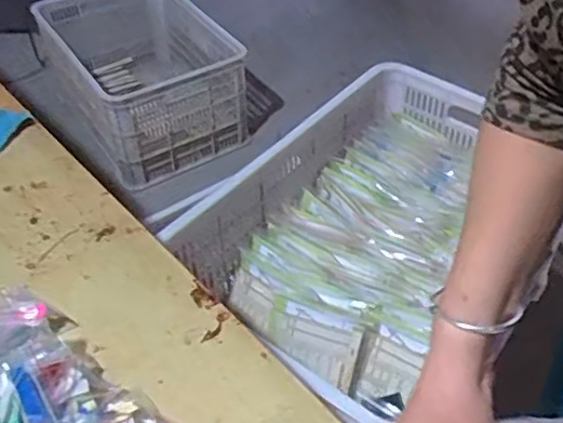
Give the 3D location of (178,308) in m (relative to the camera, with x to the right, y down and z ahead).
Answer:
(-0.099, 0.095, 0.663)

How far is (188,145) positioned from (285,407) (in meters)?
1.360

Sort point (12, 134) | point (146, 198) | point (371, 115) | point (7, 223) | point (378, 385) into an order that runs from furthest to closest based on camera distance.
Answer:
point (146, 198), point (371, 115), point (378, 385), point (12, 134), point (7, 223)

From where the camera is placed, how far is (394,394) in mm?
924

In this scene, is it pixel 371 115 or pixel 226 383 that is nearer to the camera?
pixel 226 383

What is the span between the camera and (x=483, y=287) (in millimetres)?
434

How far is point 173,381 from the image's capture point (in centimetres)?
60.8

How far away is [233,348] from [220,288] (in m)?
0.407

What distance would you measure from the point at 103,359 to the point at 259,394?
150mm

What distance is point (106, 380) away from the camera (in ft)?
2.000

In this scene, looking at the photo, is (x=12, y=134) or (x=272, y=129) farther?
(x=272, y=129)

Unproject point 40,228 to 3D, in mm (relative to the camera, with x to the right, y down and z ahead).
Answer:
(-265, 16, 751)

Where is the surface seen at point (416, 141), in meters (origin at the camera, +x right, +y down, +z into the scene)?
(0.254, -0.132, 1.165)

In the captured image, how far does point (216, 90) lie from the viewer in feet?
5.964

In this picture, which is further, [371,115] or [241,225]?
[371,115]

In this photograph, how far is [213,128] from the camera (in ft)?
6.203

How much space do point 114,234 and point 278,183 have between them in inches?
14.02

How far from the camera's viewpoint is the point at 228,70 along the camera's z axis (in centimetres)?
180.6

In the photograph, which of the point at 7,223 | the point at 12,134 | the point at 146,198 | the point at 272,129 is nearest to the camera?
the point at 7,223

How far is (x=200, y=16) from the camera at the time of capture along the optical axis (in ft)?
7.020

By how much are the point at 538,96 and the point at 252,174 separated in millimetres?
607

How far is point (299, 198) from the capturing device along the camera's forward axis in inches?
41.67

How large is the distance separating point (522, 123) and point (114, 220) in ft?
1.603
